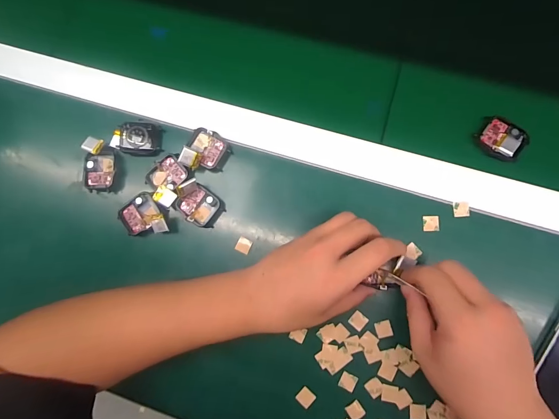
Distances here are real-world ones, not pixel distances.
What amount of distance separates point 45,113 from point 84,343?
1.328 feet

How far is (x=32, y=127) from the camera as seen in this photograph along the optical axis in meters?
0.478

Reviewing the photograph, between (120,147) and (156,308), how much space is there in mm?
179

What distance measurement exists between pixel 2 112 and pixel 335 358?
21.51 inches

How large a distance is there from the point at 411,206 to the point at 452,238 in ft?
0.266

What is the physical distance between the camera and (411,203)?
529mm

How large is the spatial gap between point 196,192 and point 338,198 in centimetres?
30.0

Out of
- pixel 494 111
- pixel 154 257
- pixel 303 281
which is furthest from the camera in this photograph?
pixel 494 111

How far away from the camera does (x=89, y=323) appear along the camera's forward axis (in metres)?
0.278

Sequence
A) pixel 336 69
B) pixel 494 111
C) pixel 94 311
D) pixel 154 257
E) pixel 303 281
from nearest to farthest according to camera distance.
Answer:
pixel 303 281 < pixel 94 311 < pixel 154 257 < pixel 494 111 < pixel 336 69

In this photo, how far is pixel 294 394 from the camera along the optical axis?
0.312 meters

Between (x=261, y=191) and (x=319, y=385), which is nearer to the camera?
(x=319, y=385)

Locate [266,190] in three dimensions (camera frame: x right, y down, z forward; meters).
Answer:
(-0.021, -0.032, 0.522)

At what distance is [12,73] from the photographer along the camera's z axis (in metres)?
0.389

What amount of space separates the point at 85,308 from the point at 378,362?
28.9cm

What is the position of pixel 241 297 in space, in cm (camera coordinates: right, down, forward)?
(-3.4, 7.9, 27.4)

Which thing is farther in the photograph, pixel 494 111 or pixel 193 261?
pixel 494 111

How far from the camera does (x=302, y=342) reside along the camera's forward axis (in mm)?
315

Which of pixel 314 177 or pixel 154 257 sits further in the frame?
pixel 314 177

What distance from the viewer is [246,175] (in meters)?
0.497

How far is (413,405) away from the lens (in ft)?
0.992

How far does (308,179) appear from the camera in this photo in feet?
1.779

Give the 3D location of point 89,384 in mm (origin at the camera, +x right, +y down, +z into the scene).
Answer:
(-165, 151, 265)
